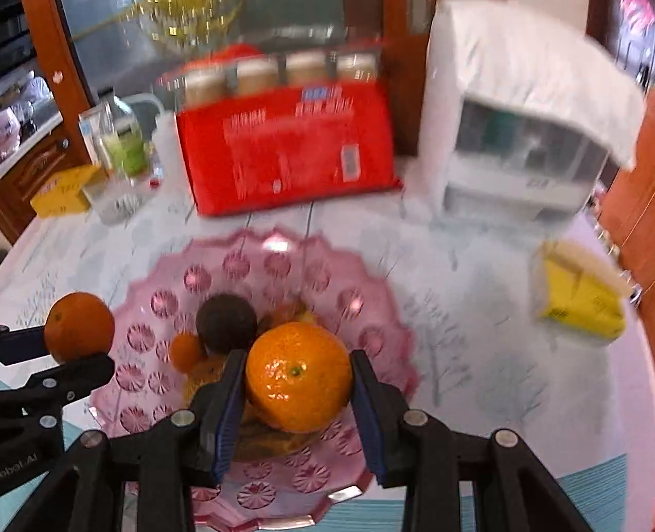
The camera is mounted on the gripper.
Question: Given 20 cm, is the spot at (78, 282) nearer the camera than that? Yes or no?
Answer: No.

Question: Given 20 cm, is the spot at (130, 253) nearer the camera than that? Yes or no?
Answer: No.

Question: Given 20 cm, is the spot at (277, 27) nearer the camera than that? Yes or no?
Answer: No.

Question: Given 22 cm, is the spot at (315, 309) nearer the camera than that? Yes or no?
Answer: No.

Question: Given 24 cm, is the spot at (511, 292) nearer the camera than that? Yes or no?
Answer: No.

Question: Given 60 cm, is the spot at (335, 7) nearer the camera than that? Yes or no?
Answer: Yes.

